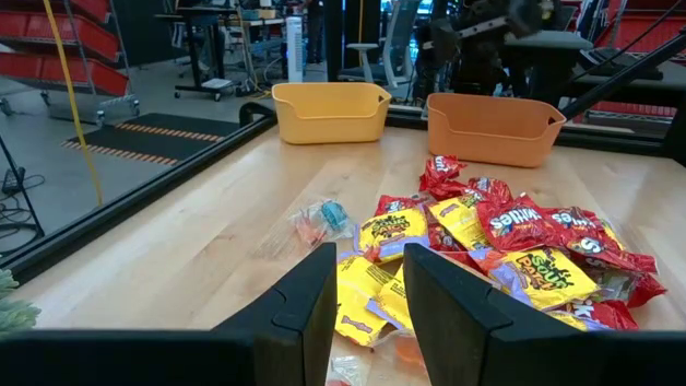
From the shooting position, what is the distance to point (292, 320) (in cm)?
6.1

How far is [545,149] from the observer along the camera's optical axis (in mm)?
530

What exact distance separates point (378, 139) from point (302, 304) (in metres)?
0.603

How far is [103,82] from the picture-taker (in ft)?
10.611

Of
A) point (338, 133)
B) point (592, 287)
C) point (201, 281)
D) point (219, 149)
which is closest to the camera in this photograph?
point (592, 287)

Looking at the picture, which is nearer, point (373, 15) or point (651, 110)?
point (651, 110)

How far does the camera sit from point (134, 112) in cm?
371.6

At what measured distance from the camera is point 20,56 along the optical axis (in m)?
3.126

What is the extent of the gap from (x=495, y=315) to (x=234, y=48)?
5040 millimetres

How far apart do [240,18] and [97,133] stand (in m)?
1.909

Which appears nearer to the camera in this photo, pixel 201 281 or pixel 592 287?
pixel 592 287

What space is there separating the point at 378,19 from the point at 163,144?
7.343 ft

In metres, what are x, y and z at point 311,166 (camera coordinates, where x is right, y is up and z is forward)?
(-0.047, 0.040, 0.537)

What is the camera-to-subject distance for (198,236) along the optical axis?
0.368 meters

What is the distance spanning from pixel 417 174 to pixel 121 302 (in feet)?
1.288

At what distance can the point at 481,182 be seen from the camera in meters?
0.451

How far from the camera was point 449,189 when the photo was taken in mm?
429

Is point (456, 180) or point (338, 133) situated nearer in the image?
point (456, 180)

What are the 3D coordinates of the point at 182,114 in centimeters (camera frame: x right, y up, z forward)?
(-170.6, 83.8, 377.1)

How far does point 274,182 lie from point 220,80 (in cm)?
449.8

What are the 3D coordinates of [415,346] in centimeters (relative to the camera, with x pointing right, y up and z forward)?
(5.1, -10.7, 24.6)

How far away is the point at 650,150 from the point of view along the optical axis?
64.0 centimetres

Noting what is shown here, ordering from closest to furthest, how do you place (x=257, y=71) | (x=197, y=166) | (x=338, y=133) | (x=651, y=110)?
(x=197, y=166) → (x=338, y=133) → (x=651, y=110) → (x=257, y=71)
